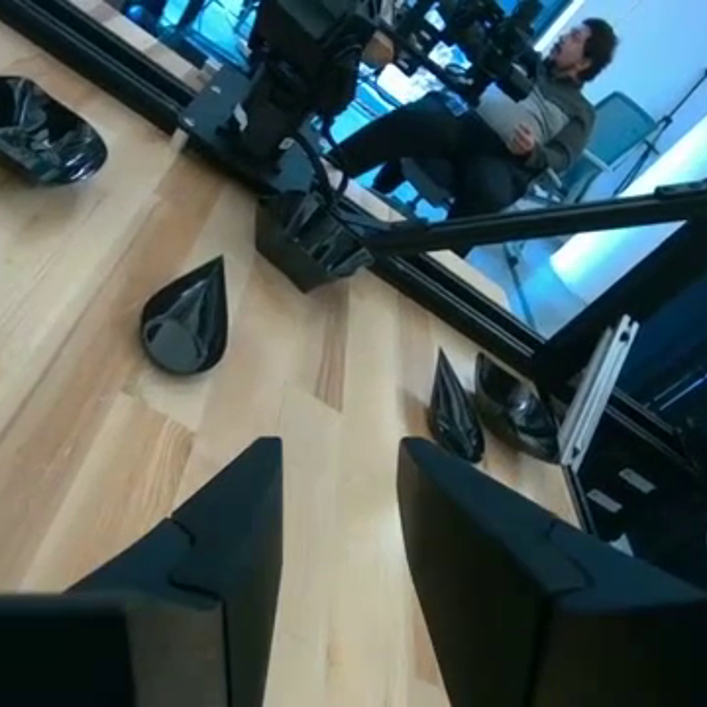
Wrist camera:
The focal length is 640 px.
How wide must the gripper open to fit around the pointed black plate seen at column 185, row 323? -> 0.05 m.
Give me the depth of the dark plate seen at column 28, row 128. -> 0.38 m.
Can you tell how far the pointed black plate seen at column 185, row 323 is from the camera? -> 0.35 m.
